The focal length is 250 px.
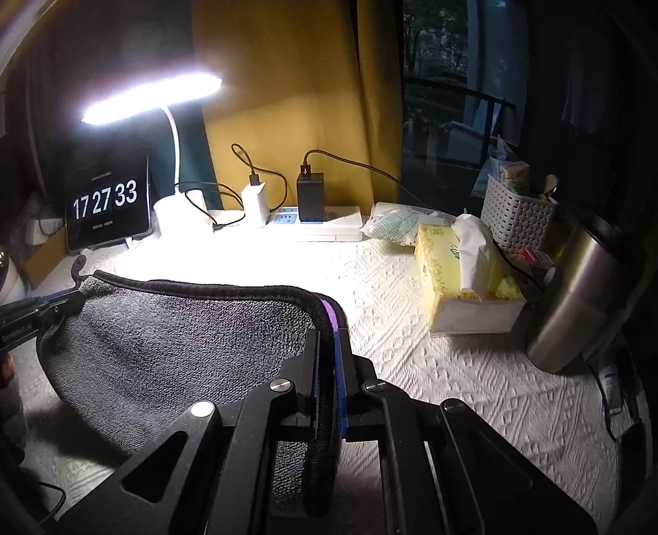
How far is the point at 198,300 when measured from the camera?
15.7 cm

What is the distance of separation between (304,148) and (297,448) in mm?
367

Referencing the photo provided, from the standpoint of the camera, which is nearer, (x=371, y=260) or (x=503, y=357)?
(x=503, y=357)

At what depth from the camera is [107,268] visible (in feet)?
1.06

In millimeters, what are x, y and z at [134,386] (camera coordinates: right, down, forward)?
(-118, 73, 111)

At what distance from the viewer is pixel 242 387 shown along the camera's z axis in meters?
0.12

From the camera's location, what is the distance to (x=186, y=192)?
0.38m

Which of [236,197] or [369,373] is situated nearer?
[369,373]

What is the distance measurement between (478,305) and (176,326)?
23.4cm

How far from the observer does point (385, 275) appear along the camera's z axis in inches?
12.50

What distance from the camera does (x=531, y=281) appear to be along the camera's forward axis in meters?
0.25

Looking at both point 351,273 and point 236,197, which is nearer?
point 351,273

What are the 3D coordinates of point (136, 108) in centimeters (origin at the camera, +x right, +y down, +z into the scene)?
(-20.5, -17.3, 17.4)

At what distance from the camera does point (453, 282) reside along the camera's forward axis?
19.7 centimetres

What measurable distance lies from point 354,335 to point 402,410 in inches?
7.35

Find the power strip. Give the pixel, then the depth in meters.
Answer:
(329, 221), 0.380 meters

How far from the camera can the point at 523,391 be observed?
0.17 m

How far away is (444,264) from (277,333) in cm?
16.3
